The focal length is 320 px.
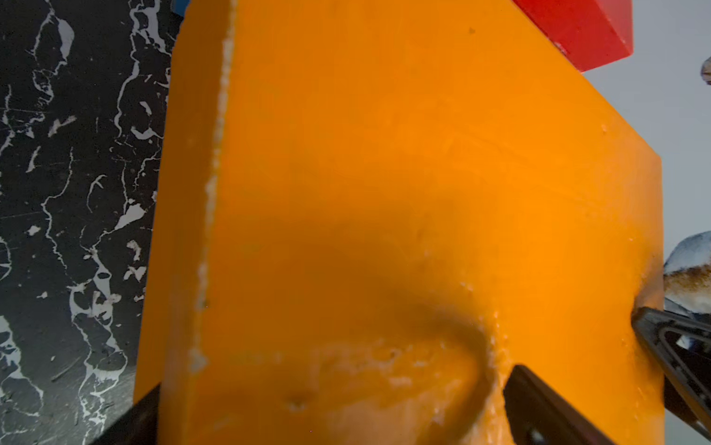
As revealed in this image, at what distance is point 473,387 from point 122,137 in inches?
11.26

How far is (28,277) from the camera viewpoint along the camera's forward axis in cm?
21.5

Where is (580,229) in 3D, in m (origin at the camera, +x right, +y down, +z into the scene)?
(0.102, 0.002, 0.143)

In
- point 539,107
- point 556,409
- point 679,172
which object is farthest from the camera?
point 679,172

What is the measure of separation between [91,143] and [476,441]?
0.297m

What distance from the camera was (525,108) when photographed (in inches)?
4.36

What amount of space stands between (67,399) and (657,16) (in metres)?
0.970

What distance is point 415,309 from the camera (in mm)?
85

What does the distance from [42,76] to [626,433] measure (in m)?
0.439

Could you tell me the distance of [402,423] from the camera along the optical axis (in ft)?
0.276

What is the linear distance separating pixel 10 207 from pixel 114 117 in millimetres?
86

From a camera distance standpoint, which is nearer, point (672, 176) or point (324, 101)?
point (324, 101)

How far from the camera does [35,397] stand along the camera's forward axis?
0.219 metres

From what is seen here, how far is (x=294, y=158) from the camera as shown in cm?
6.3

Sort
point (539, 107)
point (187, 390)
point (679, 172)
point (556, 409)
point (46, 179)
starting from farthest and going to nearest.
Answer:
point (679, 172)
point (46, 179)
point (539, 107)
point (556, 409)
point (187, 390)

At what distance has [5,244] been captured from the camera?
0.208 meters

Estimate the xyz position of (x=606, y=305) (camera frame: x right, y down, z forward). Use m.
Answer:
(0.132, 0.040, 0.168)

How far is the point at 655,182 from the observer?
0.231 m

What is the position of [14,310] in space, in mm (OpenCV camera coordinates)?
(-227, 55, 212)

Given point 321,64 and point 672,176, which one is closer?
point 321,64

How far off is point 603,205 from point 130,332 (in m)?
0.327

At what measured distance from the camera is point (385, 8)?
0.235 feet

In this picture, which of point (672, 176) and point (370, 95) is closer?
point (370, 95)
